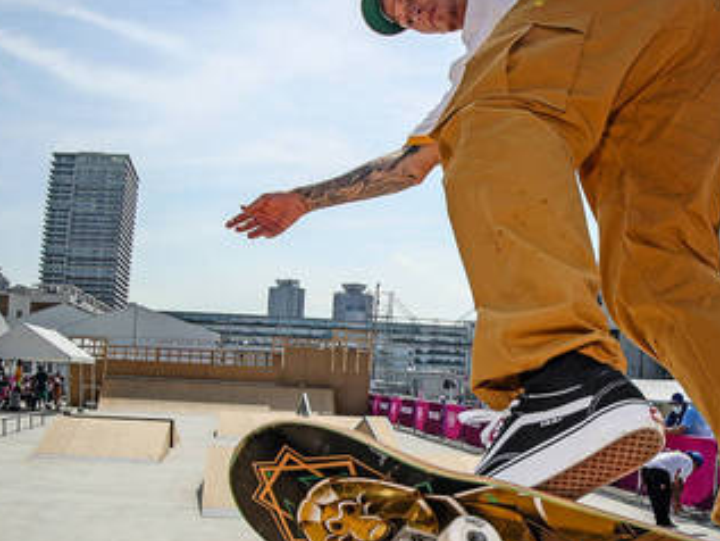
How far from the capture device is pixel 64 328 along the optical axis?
2070 inches

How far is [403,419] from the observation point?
29.4m

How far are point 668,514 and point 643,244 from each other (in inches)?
315

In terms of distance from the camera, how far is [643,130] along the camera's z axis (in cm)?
173

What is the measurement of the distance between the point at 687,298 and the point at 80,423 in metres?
14.8

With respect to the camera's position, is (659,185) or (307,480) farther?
(659,185)

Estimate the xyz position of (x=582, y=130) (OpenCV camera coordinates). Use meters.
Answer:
(0.40, -0.25, 1.47)

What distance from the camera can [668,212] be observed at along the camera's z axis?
1.71 m

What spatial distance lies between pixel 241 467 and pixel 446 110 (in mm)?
746

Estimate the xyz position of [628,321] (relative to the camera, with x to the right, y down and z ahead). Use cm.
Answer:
(59, 11, 180)

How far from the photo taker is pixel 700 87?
1.68 metres

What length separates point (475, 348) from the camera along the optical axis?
1402 millimetres

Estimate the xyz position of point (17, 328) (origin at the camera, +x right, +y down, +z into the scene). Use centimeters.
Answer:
(-1007, 169, 2566)

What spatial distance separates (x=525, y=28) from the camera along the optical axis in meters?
1.45

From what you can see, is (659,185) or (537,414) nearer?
(537,414)

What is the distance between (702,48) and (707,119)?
0.15m

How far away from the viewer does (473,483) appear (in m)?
1.17

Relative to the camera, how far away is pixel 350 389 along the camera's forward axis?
33.8 m

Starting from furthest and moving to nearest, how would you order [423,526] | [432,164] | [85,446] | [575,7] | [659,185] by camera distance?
[85,446], [432,164], [659,185], [575,7], [423,526]

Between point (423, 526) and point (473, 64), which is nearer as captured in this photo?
point (423, 526)

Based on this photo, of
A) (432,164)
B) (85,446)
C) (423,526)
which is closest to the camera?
(423,526)

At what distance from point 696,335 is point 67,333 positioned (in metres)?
51.5

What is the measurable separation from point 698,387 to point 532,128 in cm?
72
